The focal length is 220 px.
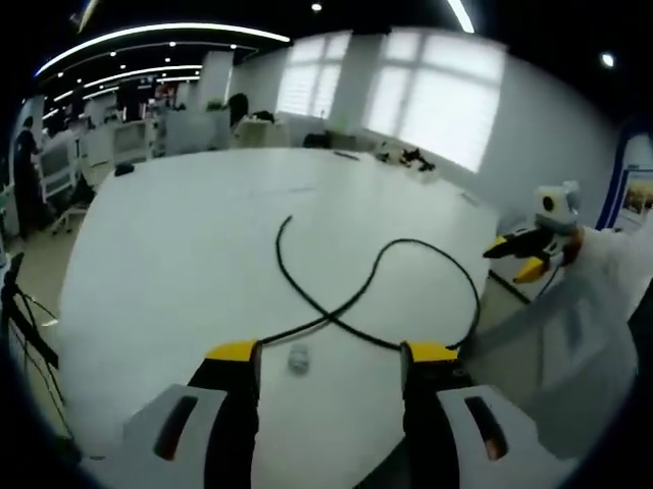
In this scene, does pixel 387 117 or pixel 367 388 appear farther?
pixel 387 117

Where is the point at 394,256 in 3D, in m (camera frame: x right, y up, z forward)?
(0.141, -0.022, 0.458)

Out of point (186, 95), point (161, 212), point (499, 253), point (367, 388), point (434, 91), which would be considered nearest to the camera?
point (367, 388)

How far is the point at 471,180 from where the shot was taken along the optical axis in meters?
1.955

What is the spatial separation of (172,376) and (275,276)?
0.217m

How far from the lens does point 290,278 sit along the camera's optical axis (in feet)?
1.077

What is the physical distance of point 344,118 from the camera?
2779 mm

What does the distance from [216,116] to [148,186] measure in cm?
91.0

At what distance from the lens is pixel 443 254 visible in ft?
1.698

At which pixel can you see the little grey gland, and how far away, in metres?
[298, 358], 0.224 metres

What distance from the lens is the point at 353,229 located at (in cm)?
51.7

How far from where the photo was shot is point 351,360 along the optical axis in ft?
0.787

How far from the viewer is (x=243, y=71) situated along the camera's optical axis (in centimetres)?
385.2

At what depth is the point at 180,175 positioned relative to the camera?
0.586m

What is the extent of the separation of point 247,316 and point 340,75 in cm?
352.0

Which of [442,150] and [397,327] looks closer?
[397,327]

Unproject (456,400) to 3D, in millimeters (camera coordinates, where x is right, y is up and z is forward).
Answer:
(44, -54, 51)

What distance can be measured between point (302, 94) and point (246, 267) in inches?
152.83
